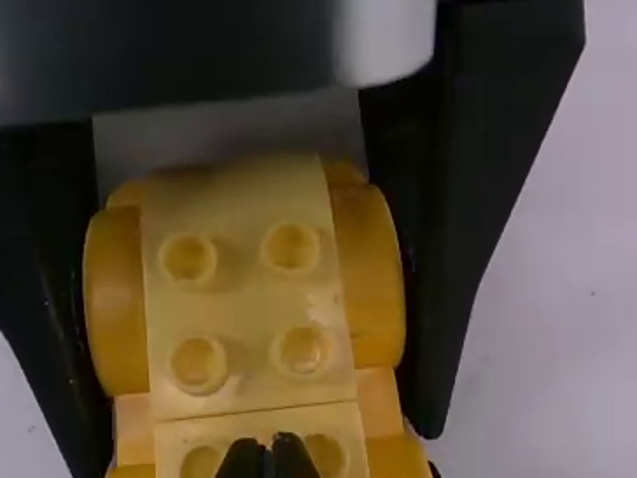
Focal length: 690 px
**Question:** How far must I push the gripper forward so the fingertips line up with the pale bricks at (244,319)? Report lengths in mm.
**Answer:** That'd be 16 mm.

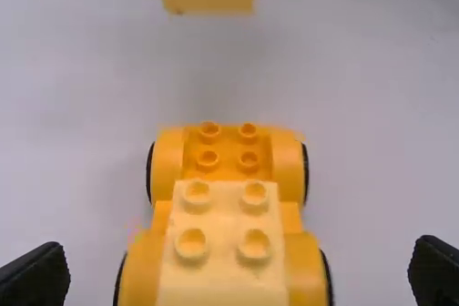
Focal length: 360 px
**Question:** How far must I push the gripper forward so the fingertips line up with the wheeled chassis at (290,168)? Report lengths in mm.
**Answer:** That'd be 39 mm.

